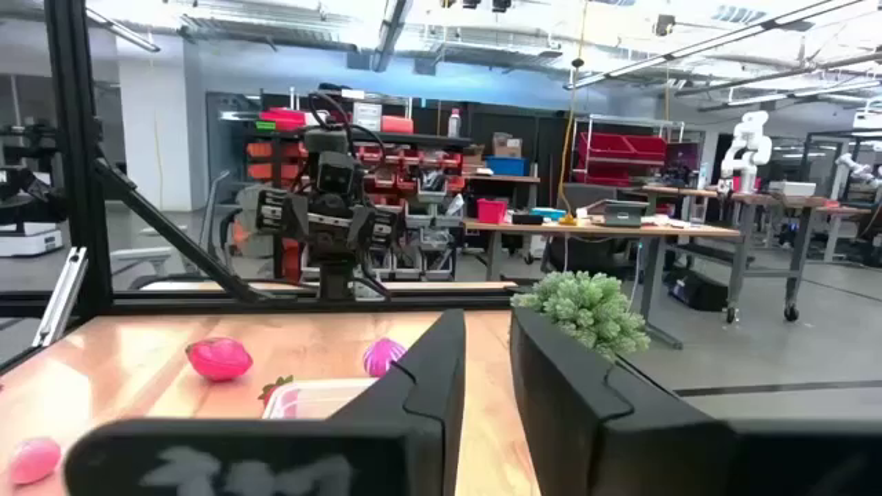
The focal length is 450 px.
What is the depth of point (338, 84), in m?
4.98
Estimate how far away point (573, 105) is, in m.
5.04
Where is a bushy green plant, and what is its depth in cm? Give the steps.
Pixel: (580, 298)
Opposite edges: (543, 279), (650, 340)
Apparent size = √((650 − 543)² + (340 − 279)²) = 123 px
Real size ≈ 12.8 cm
Distance = focal length × real size ÷ apparent size = 450 × 12.8 ÷ 123 = 46.8 cm
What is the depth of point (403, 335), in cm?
67.4
